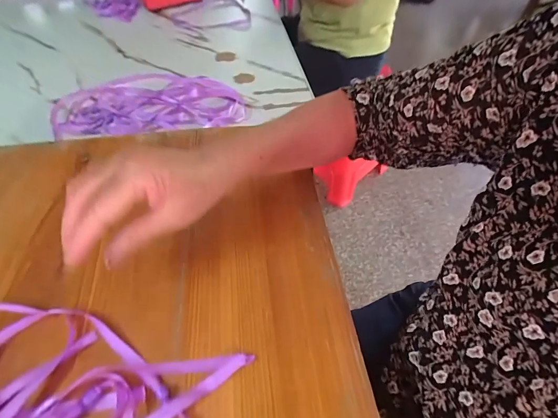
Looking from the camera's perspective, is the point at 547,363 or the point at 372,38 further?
the point at 372,38

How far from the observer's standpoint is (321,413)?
230 mm

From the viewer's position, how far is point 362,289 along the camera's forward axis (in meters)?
1.100

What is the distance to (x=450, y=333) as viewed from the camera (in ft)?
0.940

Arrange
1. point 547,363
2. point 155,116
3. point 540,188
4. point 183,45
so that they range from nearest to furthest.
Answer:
point 547,363
point 540,188
point 155,116
point 183,45

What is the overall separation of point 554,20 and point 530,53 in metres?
0.023

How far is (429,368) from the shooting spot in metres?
0.281

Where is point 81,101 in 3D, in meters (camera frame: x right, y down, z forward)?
(-0.354, -0.194, 0.573)

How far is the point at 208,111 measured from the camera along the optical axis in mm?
548

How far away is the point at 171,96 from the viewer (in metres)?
0.560

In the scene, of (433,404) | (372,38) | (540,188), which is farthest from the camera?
(372,38)

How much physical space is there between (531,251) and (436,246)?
1.048 m

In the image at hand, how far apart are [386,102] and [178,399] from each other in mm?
319

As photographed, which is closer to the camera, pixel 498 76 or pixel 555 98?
pixel 555 98

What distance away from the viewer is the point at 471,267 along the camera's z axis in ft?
0.923

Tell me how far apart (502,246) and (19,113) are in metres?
1.063

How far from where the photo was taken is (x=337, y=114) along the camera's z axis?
1.129 ft

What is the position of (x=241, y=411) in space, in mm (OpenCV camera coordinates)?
(-27, 146, 230)

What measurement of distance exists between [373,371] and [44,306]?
0.332m

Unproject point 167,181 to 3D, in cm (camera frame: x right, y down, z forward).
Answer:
(-8.0, -2.0, 23.1)

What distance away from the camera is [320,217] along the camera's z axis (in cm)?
34.4

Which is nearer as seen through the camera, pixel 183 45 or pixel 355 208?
pixel 183 45

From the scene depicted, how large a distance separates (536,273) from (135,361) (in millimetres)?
298
